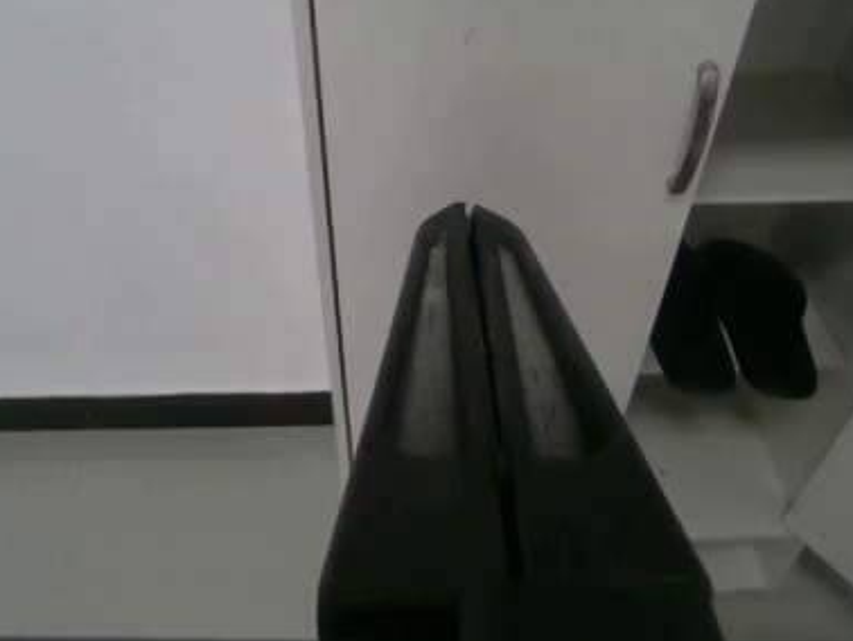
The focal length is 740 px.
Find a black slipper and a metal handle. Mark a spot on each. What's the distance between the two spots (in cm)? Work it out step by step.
Black slipper: pixel (763, 294), depth ≈ 86.1 cm
Metal handle: pixel (709, 75), depth ≈ 48.2 cm
Offset across the image ≈ 27.7 cm
Depth offset = 86.1 − 48.2 = 37.9 cm
Straight-line distance = √(offset across the image² + depth offset²) = √(27.7² + 37.9²) = 46.9 cm
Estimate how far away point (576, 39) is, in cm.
46.7
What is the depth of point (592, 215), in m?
0.563
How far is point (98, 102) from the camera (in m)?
0.831
